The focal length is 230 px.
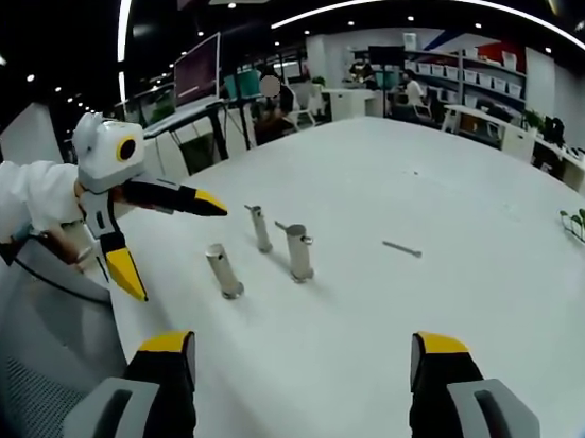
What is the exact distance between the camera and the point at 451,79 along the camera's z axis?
3260 mm

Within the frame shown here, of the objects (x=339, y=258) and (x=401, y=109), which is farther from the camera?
(x=401, y=109)

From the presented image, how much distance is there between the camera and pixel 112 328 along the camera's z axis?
21.4 centimetres

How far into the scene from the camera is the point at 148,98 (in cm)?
378.5

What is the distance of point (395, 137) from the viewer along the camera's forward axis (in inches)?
26.79

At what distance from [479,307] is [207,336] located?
0.958 ft

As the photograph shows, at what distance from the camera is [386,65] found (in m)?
3.056

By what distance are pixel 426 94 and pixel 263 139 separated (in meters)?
3.711

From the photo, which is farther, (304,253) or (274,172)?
(274,172)

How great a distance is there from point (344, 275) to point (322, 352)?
0.308ft

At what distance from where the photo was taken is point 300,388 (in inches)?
5.66

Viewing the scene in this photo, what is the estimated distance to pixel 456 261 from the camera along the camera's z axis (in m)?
0.226

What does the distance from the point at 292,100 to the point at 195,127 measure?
3.746 ft

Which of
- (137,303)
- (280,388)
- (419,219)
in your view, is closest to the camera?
(280,388)

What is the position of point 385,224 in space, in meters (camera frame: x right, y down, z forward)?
(0.134, 0.006, 0.303)

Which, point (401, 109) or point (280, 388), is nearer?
point (280, 388)

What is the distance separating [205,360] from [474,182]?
58.2 centimetres

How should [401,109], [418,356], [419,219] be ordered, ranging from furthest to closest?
[401,109], [419,219], [418,356]

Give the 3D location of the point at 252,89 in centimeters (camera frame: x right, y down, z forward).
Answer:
(-33.8, -110.6, 166.7)

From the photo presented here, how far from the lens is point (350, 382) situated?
142 mm

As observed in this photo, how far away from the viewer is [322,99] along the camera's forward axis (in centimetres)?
338.0

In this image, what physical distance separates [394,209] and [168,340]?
34.3 cm

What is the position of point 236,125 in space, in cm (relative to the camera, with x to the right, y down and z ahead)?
(-51.7, -87.3, 192.1)
